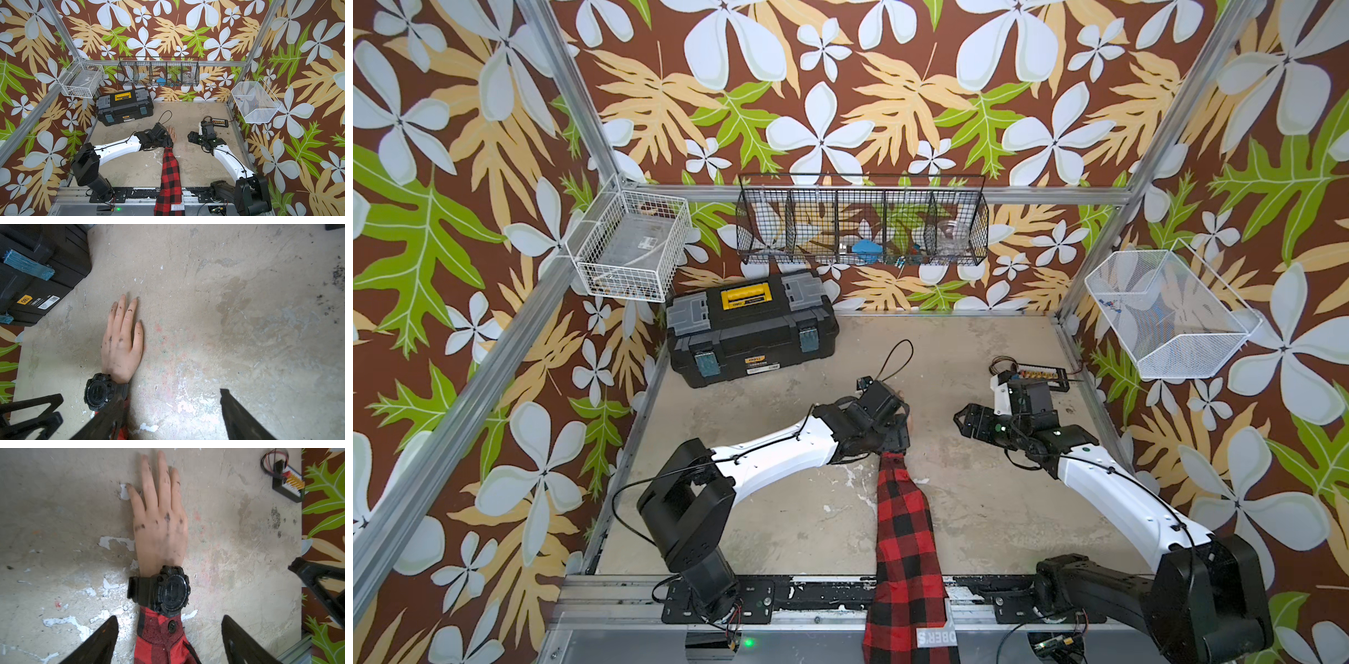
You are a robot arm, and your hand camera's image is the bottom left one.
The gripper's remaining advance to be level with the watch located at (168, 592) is 1.6 in.
